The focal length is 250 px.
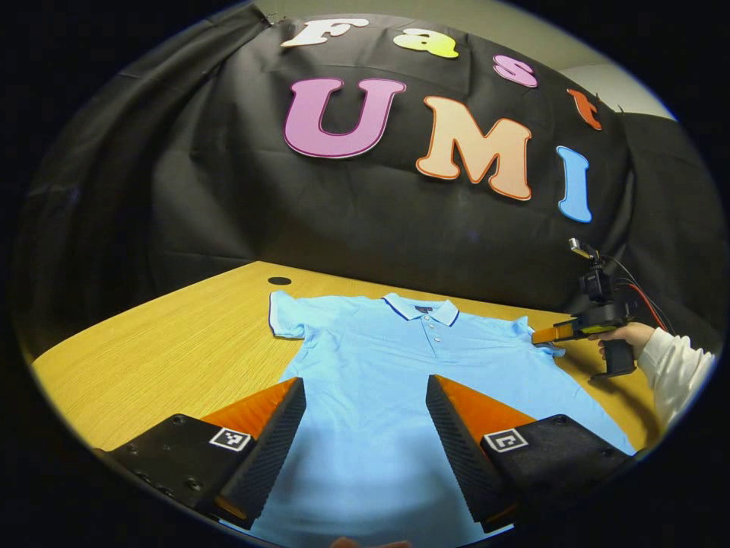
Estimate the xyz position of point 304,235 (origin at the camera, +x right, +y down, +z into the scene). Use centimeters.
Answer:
(-15.6, -11.3, 60.7)

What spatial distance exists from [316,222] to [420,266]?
29.3cm

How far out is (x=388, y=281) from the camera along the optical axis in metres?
0.629

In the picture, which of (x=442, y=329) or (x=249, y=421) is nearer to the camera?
(x=249, y=421)

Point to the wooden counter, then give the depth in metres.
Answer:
[172,342], 0.225 metres

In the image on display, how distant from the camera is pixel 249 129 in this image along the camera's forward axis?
1.706 ft

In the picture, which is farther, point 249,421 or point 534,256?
point 534,256

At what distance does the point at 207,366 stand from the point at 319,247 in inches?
17.74

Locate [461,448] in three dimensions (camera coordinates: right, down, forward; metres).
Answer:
(0.040, 0.083, 0.071)

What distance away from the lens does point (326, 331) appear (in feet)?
1.120

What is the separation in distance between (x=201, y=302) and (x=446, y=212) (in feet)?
1.904

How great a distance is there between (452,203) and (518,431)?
0.589 meters

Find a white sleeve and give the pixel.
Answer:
(675, 368)

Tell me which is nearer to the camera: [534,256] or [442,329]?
[442,329]

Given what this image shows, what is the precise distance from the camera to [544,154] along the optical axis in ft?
1.599

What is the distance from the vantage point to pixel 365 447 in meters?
0.154

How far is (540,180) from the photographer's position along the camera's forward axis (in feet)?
1.689

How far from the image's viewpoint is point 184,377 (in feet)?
0.590

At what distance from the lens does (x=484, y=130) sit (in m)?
0.493
